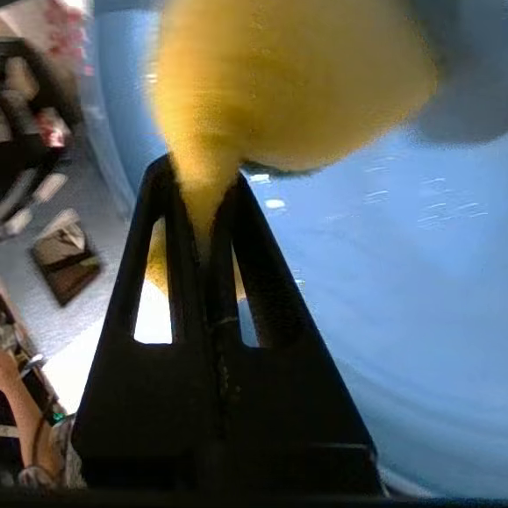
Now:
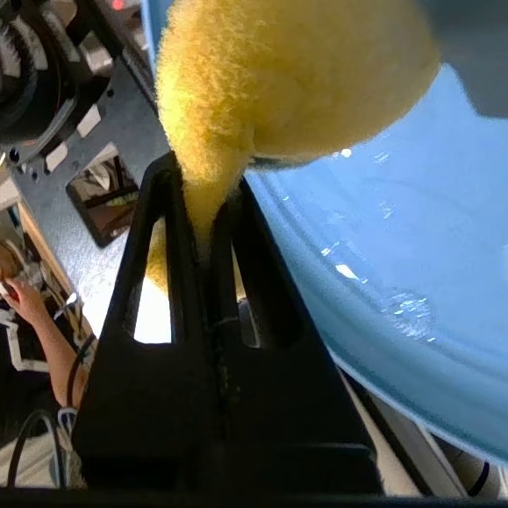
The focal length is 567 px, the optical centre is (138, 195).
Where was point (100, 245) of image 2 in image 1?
[62, 305]
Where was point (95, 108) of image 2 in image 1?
[54, 176]
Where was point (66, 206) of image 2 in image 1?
[30, 270]
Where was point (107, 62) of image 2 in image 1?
[65, 136]
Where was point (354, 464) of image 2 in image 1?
on the gripper
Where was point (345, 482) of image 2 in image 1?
on the gripper
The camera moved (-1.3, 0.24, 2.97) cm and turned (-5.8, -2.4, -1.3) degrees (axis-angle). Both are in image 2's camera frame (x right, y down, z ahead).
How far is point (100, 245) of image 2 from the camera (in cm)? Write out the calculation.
Same point in image 1: (62, 305)
Lens distortion: small
Without the rotation = (62, 305) rotated by (5.8, 2.4, 1.3) degrees = (85, 245)
Disparity in x = 85 - 100 = -15 px
Pixels from centre = 85 - 138 = -53 px
Depth = (focal length * move right - pixels from centre * move ahead) / disparity = (567 * (-1.3) - (-53) * 2.97) / (-15) = (-737.1 - (-157.41)) / (-15) = -579.69 / (-15) = 38.6 cm
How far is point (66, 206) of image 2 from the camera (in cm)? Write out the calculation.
Same point in image 1: (30, 270)
Lens distortion: small
Without the rotation = (30, 270) rotated by (5.8, 2.4, 1.3) degrees = (54, 210)
Disparity in x = 54 - 66 = -12 px
Pixels from centre = 54 - 138 = -84 px
Depth = (focal length * move right - pixels from centre * move ahead) / disparity = (567 * (-1.3) - (-84) * 2.97) / (-12) = (-737.1 - (-249.48)) / (-12) = -487.62 / (-12) = 40.6 cm
